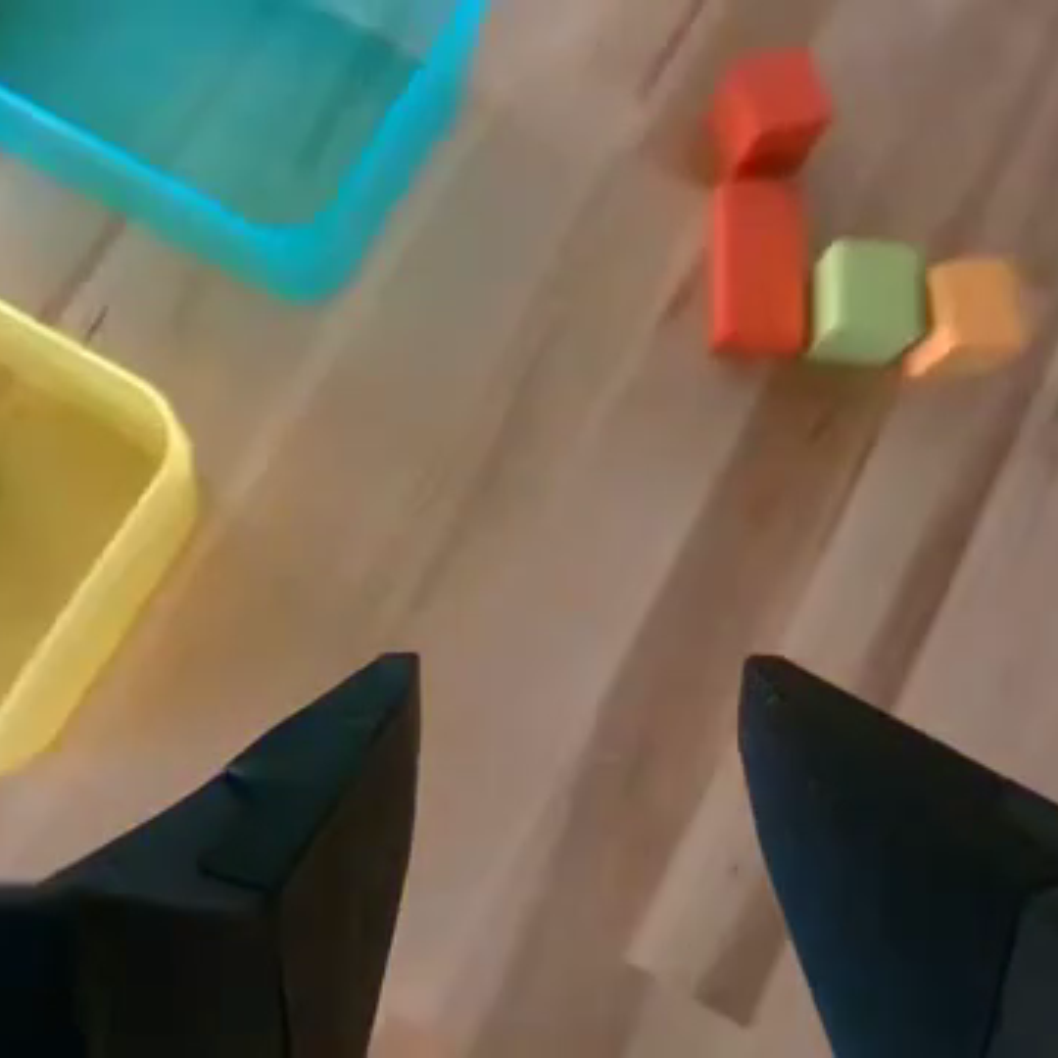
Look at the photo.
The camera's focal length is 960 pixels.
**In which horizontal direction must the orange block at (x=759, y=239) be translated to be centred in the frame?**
left

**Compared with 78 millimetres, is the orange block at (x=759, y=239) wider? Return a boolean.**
false

